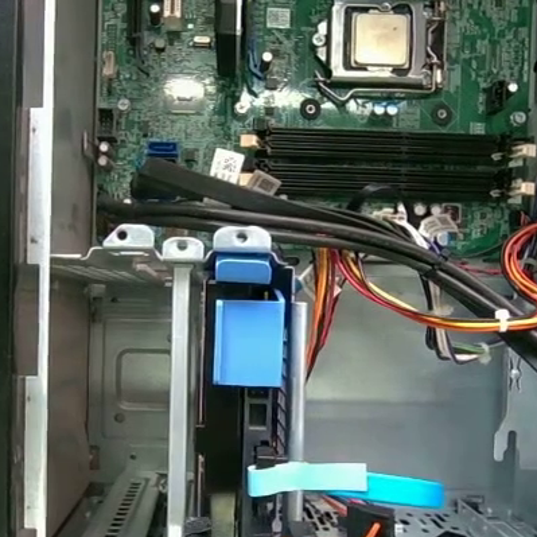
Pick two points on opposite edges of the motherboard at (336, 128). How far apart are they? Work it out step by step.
Physical size ≈ 24.3 cm
Endpoints: (97, 128), (529, 128)
Apparent size = 529 - 97 = 432 px
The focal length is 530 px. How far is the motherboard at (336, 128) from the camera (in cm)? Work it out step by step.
Depth = focal length × physical size / apparent size = 530 × 24.3 / 432 = 29.8 cm
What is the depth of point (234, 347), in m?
0.16
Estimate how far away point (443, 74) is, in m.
0.30
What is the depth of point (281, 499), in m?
0.17
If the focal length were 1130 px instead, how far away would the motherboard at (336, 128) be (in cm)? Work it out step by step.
Depth = focal length × physical size / apparent size = 1130 × 24.3 / 432 = 63.6 cm
